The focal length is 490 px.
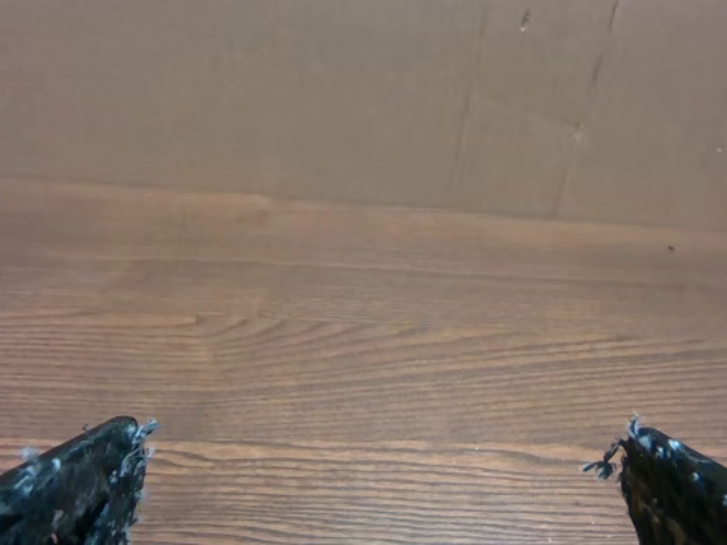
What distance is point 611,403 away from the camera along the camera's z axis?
1.137ft

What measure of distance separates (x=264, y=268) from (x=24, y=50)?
355 mm

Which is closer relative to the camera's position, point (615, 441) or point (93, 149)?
point (615, 441)

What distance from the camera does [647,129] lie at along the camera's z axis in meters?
0.589

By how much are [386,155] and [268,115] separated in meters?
0.144

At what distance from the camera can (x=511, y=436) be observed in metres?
0.313

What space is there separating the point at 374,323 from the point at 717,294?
37.6 centimetres

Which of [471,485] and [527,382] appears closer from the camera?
[471,485]

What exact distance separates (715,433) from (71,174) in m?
0.688

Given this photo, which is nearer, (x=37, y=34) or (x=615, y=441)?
(x=615, y=441)

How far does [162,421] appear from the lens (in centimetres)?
30.4

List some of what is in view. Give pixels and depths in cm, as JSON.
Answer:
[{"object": "brown cardboard wall", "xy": [283, 91], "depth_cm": 55.7}]

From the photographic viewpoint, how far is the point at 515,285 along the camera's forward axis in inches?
18.84

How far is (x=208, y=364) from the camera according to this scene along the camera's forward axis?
35.0 centimetres

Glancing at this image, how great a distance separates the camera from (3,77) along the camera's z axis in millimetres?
545

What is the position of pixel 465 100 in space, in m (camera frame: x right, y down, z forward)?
(0.119, -0.200, 0.567)

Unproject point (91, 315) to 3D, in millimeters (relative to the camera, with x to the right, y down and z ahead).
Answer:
(-206, 33, 384)

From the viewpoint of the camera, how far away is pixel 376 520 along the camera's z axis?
10.16 inches
